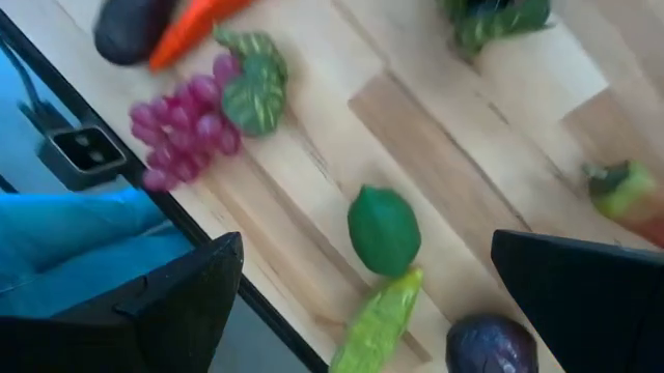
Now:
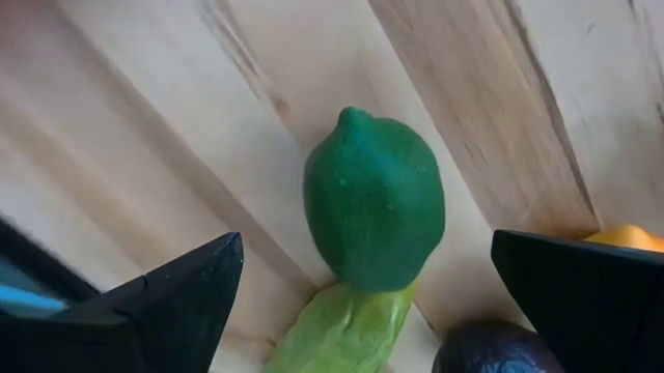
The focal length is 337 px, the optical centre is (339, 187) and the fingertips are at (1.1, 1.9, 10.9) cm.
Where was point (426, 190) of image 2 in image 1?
[405, 222]
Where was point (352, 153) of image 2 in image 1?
[365, 205]
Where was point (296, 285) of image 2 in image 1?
[357, 286]
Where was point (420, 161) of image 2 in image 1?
[400, 208]
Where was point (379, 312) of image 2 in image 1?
[396, 292]
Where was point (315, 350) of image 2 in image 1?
[361, 315]
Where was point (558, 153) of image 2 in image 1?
[495, 199]
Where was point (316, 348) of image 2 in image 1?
[362, 314]
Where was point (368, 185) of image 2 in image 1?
[370, 221]
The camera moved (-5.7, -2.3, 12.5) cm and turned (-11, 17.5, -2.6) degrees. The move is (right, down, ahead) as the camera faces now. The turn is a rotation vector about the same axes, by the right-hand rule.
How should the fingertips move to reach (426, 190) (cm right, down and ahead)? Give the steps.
In image 1: (405, 222)
Lens distortion: small
Corrected for the turn = (405, 222) rotated by (11, -17.5, 2.6) degrees = (301, 157)
Disparity in x = 301 - 426 = -125 px
Pixels from centre = 301 - 339 = -38 px
Depth = (focal length * move right - pixels from centre * move ahead) / disparity = (337 * (-5.7) - (-38) * 12.5) / (-125) = (-1920.9 - (-475)) / (-125) = -1445.9 / (-125) = 11.6 cm
Right of the camera = (x - centre x) * depth / focal length = (426 - 339) * 11.6 / 337 = 3.0 cm
Down from the camera = (y - centre y) * depth / focal length = (190 - 187) * 11.6 / 337 = 0.1 cm
Offset = (right, down, depth) - fingertips = (3.0, 0.1, 11.6) - (1.1, 1.9, 10.9) = (1.9, -1.8, 0.7) cm
Between the fingers? maybe
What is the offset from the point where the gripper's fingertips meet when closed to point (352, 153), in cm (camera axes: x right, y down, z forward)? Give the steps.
In image 1: (365, 205)
Lens distortion: small
Corrected for the turn = (365, 205) rotated by (11, -17.5, 2.6) degrees = (261, 138)
Disparity in x = 261 - 352 = -91 px
Pixels from centre = 261 - 339 = -78 px
Depth = (focal length * move right - pixels from centre * move ahead) / disparity = (337 * (-5.7) - (-78) * 12.5) / (-91) = (-1920.9 - (-975)) / (-91) = -945.9 / (-91) = 10.4 cm
Right of the camera = (x - centre x) * depth / focal length = (352 - 339) * 10.4 / 337 = 0.4 cm
Down from the camera = (y - centre y) * depth / focal length = (153 - 187) * 10.4 / 337 = -1.0 cm
Offset = (right, down, depth) - fingertips = (0.4, -1.0, 10.4) - (1.1, 1.9, 10.9) = (-0.7, -2.9, -0.5) cm
Between the fingers? no
